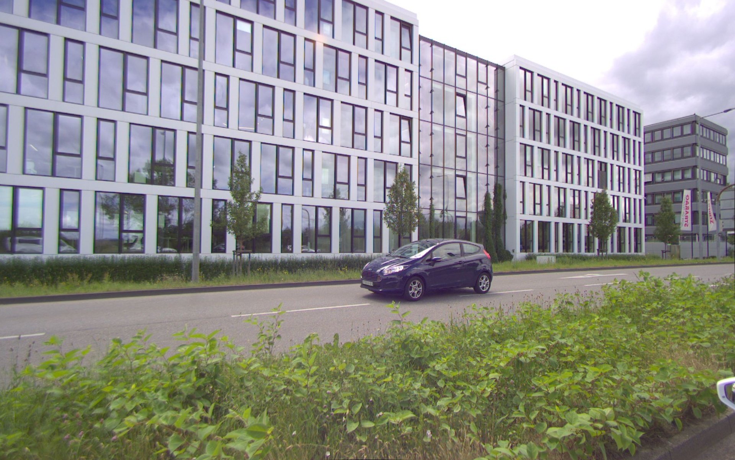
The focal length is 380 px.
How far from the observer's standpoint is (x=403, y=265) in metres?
9.35

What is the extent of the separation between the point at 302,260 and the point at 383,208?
7.58m

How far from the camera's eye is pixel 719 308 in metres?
5.37

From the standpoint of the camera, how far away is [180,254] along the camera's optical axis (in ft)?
67.3

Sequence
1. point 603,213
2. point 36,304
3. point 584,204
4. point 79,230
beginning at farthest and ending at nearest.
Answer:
point 584,204
point 603,213
point 79,230
point 36,304

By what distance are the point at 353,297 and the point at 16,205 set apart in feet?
58.8

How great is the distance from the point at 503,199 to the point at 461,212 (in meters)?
5.53

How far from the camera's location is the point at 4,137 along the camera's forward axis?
55.4ft

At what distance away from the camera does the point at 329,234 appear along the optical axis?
25.3m

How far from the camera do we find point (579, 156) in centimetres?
4113

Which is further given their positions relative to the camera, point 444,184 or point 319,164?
point 444,184

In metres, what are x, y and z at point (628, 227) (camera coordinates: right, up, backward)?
(31.83, 0.62, -46.51)

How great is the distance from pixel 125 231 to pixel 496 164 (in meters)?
31.4

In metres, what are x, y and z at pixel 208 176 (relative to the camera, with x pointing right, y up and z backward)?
(-9.15, 3.03, -21.33)

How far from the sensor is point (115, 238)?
62.9 ft

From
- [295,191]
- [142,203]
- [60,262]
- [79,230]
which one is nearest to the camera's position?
[60,262]

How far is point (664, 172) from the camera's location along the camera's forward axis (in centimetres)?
6159

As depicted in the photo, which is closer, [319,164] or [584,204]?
[319,164]

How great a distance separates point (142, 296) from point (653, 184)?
75.3 m

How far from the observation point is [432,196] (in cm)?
3143

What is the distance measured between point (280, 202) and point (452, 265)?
640 inches

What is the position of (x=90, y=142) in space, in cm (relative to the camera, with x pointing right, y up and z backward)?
(-1379, 425, -1855)

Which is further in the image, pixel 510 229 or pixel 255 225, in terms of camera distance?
pixel 510 229
